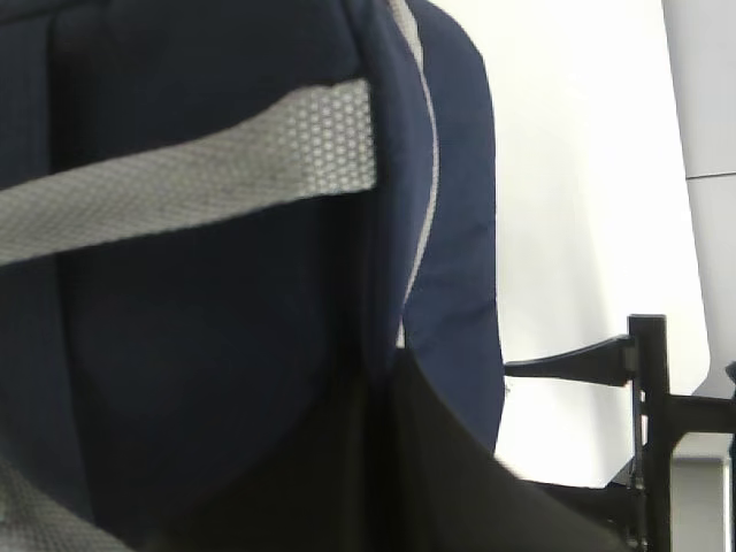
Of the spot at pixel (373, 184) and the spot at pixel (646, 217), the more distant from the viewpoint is the spot at pixel (646, 217).
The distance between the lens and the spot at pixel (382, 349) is 108mm.
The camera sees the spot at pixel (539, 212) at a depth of 536mm.
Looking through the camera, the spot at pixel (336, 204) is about 110mm away.
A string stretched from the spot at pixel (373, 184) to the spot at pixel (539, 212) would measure 464mm.
